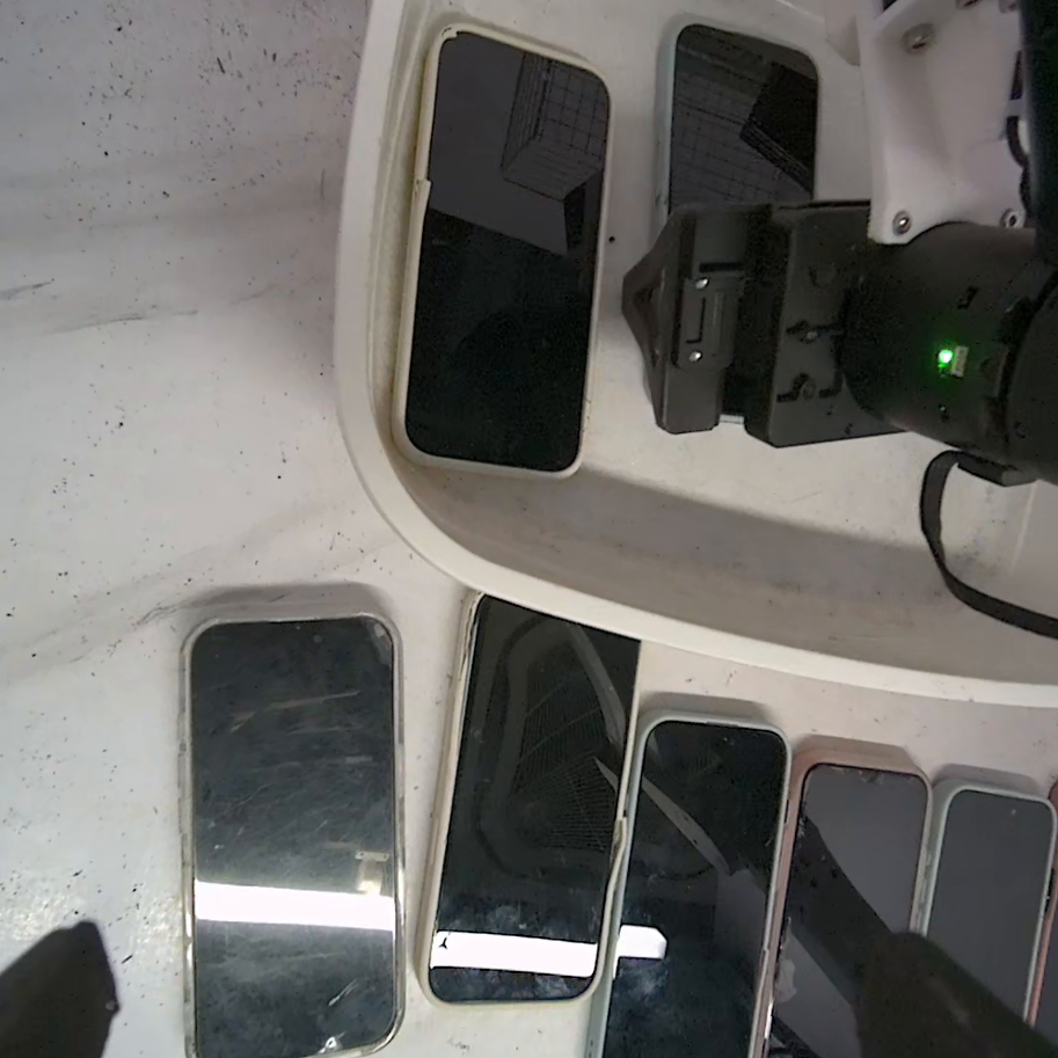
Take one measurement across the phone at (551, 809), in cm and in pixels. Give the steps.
True span ≈ 7.0 cm
Edges: (446, 796), (616, 818)
Span in pixels = √((616 - 446)² + (818 - 796)²) = 171 px
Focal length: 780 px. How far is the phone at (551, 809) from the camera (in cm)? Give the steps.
Depth = focal length · true span / span in pixels = 780 · 7.0 / 171 = 31.9 cm
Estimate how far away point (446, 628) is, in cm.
30.1
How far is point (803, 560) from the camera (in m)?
0.348
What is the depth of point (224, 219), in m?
0.274
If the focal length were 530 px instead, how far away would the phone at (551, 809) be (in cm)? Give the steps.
Depth = focal length · true span / span in pixels = 530 · 7.0 / 171 = 21.7 cm
